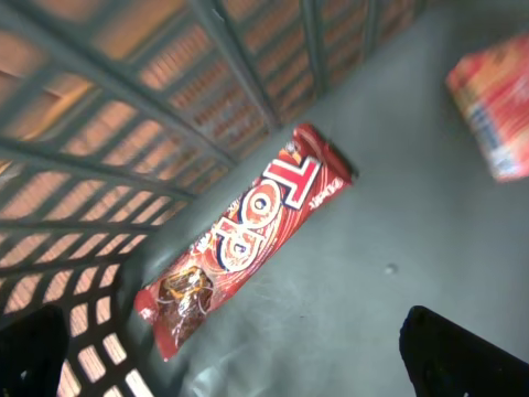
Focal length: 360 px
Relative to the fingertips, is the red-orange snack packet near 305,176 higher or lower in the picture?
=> higher
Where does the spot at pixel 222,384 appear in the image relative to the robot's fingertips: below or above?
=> below
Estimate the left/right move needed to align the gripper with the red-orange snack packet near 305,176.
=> right: 4.7 cm
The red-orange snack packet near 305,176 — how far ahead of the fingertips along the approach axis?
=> about 13.6 cm
